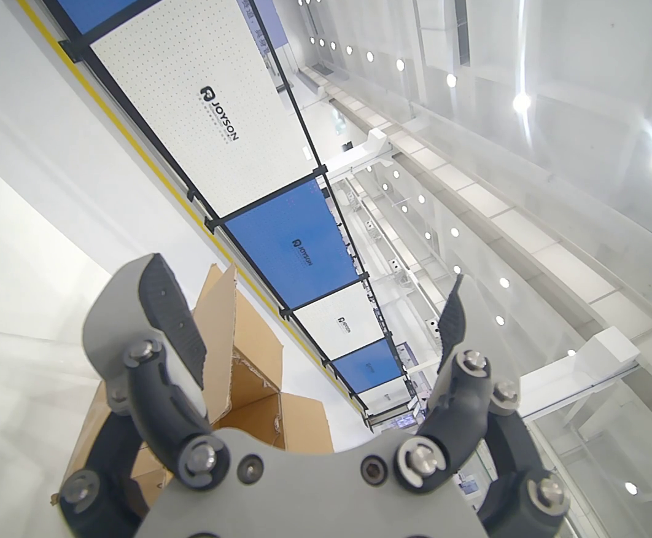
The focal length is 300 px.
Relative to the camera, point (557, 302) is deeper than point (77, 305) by 523 cm.
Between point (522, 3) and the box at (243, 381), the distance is 701 cm.
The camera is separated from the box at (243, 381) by 60 cm.
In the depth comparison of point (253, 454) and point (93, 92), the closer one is point (253, 454).
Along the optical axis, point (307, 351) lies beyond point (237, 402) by 336 cm.
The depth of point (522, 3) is 452 cm.
